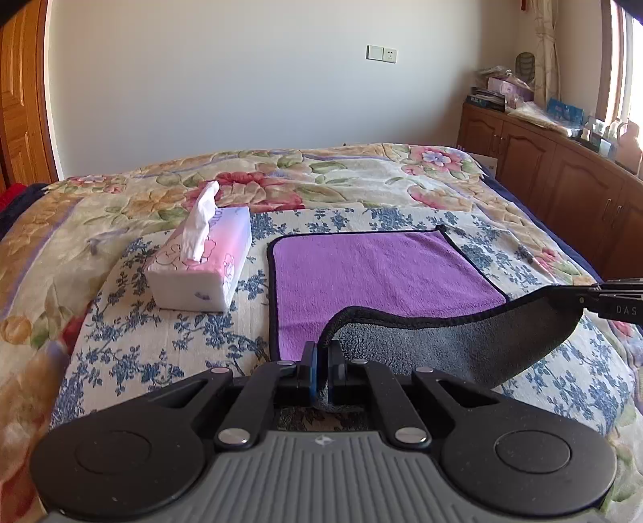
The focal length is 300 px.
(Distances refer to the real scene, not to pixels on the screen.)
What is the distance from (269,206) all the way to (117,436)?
1.695ft

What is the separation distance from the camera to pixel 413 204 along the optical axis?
1.967ft

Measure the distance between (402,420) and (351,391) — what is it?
32 millimetres

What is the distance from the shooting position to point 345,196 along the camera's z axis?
0.618 m

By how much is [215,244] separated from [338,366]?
0.793ft

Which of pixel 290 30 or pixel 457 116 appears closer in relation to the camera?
pixel 290 30

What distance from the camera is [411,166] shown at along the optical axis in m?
0.805

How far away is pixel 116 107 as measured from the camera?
3.568 feet

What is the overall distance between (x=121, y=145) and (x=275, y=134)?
86.1 centimetres

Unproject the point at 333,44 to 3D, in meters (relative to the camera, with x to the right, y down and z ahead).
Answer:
(0.048, -1.181, 1.173)

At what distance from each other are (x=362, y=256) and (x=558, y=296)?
248 mm

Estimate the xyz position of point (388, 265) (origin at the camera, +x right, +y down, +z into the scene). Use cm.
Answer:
(8.1, -1.7, 37.7)

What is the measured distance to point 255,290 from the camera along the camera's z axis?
33.1cm

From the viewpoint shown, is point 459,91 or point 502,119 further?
point 459,91

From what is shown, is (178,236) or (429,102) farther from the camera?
(429,102)

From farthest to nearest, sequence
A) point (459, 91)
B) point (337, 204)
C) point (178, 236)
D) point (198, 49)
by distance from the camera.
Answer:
1. point (459, 91)
2. point (198, 49)
3. point (337, 204)
4. point (178, 236)

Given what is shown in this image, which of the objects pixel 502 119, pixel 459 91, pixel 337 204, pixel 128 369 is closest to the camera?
pixel 128 369

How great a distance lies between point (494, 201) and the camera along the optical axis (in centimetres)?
67.3

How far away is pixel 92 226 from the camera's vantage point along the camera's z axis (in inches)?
18.55

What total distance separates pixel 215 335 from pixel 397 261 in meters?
0.243

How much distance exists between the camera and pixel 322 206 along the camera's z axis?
53.4cm

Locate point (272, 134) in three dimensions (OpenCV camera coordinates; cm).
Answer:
(-27.0, -75.4, 142.5)

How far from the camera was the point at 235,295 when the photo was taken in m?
0.323
